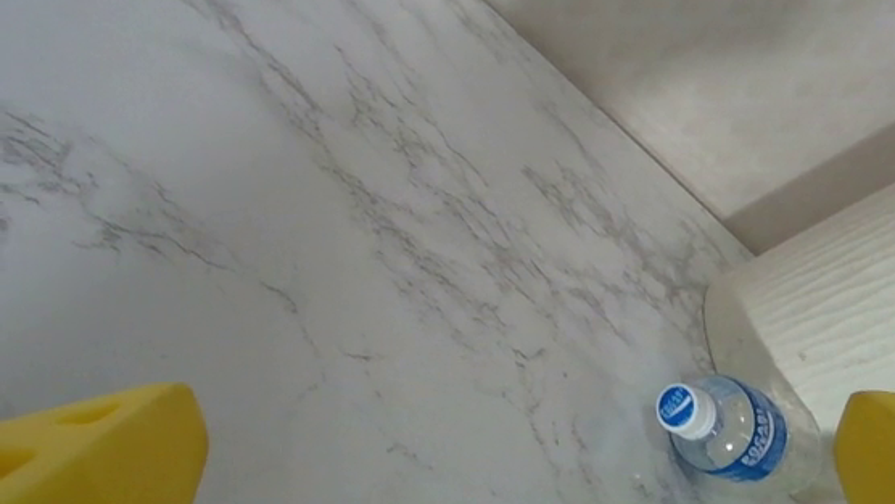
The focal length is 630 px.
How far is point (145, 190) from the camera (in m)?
0.23
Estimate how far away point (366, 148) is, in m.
0.33
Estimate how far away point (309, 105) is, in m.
0.31
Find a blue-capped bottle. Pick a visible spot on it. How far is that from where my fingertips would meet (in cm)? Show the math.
Where the fingertips would meet: at (519, 420), depth ≈ 9.5 cm
Blue-capped bottle: at (728, 429), depth ≈ 38.8 cm
Forward = object depth − fingertip depth = 38.8 − 9.5 = 29.3 cm
Right of the fingertips ≈ 13.2 cm
Down from the fingertips ≈ 9.7 cm
Straight-line distance = √(forward² + right² + down²) = √(29.3² + 13.2² + 9.7²) = 33.6 cm
